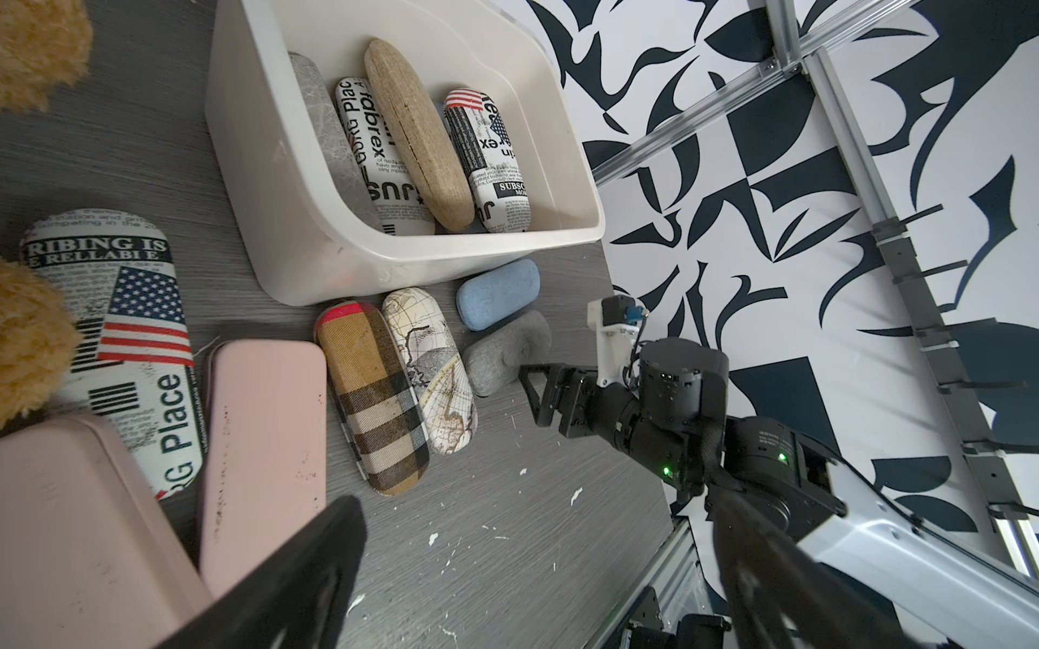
The way the plaid case @ (376,404) must go, vertically in the frame, to land at the blue case @ (499,291) is up.
the plaid case @ (376,404) is the destination; in depth from the camera, the blue case @ (499,291) goes closer
